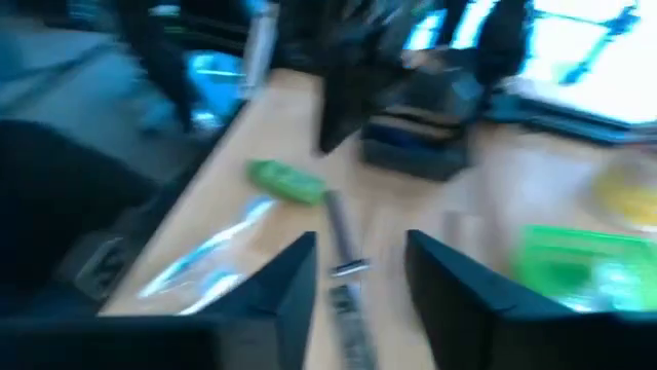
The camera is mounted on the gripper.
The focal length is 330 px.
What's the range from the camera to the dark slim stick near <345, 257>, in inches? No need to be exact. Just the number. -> 14
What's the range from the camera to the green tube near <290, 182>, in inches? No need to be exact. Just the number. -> 15
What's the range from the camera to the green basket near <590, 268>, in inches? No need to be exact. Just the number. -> 14
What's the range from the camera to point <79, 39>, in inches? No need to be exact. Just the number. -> 75
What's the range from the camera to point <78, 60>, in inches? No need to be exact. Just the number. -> 69
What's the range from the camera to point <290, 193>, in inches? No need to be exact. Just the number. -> 15
